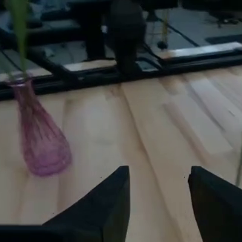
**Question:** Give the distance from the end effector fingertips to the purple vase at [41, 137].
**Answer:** Around 265 mm to the purple vase at [41, 137].

